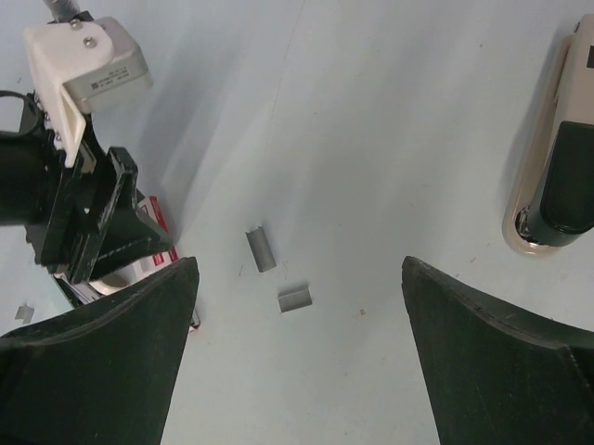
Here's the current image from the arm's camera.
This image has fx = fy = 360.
Estimate depth: the stapler seen at (557, 158).
Answer:
The camera is 19.4 cm from the stapler seen at (557, 158).
You're trying to reach the stapler seen at (557, 158). Move left or right?
Answer:
I'm going with right.
